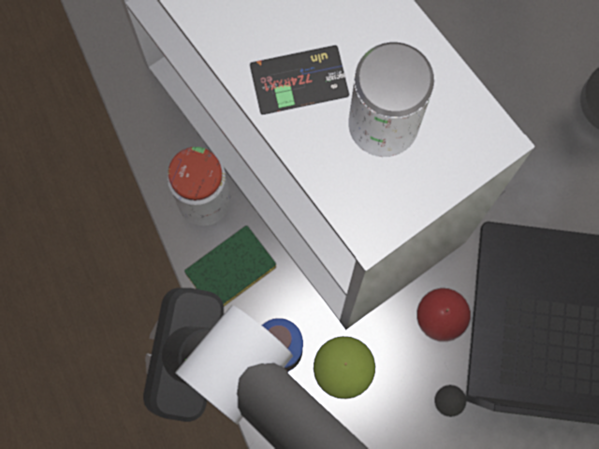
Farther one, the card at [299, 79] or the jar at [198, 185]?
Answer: the jar
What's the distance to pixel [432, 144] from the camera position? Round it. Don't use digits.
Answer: three feet
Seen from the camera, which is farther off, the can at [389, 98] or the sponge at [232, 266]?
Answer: the sponge
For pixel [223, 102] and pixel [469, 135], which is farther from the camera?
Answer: pixel [223, 102]
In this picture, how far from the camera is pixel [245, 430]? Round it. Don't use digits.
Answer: four feet
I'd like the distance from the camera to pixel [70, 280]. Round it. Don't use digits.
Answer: eight feet
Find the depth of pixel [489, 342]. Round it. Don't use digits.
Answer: four feet
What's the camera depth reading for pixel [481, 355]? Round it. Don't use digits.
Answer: four feet
